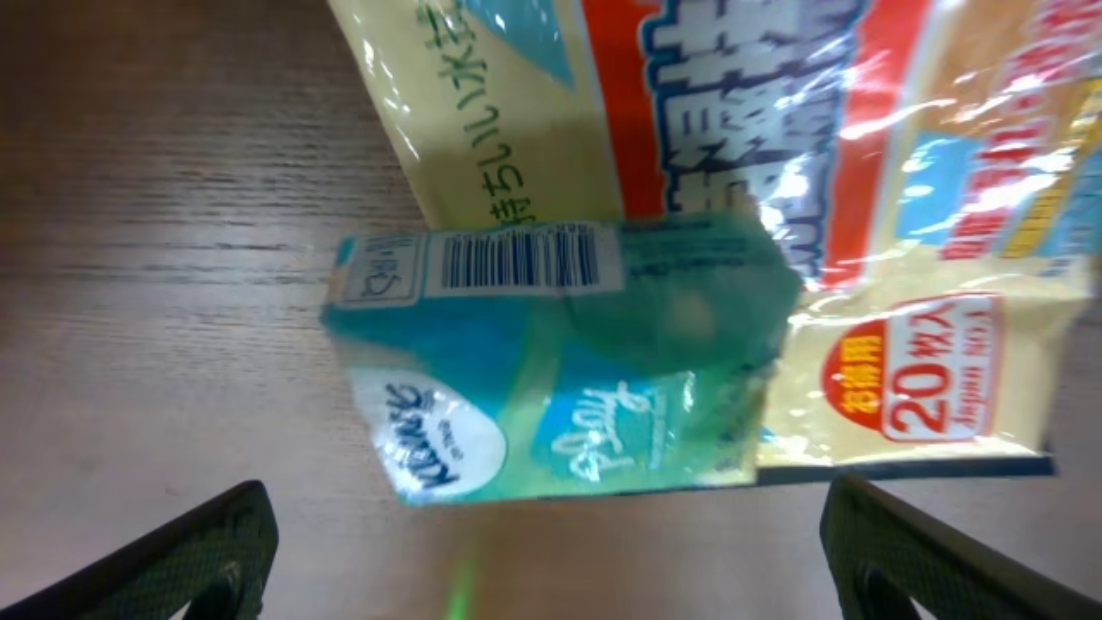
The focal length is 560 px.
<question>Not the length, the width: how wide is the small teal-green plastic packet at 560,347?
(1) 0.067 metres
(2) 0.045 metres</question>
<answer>1</answer>
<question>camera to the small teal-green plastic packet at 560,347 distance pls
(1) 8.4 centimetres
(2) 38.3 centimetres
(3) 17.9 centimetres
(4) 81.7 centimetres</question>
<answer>1</answer>
